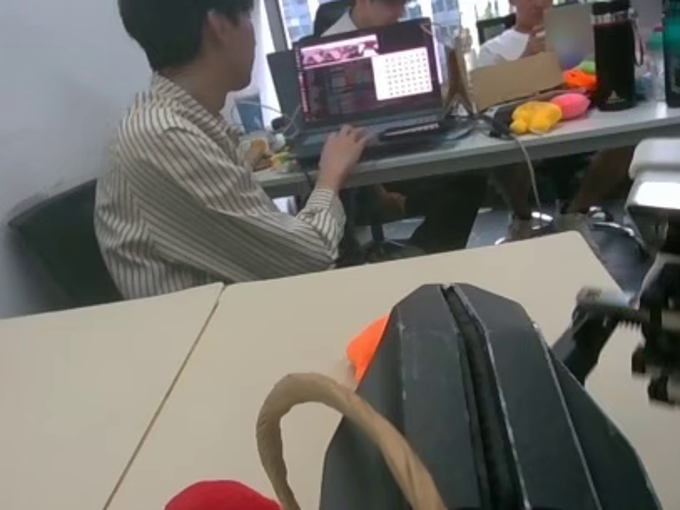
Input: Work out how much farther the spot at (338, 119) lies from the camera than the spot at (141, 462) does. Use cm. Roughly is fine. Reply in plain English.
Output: The spot at (338, 119) sits 80 centimetres further back.
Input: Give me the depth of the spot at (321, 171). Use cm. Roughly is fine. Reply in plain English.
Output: Approximately 112 centimetres.
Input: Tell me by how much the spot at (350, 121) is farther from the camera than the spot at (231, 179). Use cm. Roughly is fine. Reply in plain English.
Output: I'd say 31 centimetres.
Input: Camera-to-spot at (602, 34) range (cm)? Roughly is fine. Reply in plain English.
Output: Estimated at 106 centimetres.
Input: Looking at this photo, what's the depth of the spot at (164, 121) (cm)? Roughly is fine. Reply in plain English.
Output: The depth is 94 centimetres.
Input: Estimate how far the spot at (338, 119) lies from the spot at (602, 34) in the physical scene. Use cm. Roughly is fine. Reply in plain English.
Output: Looks like 50 centimetres.
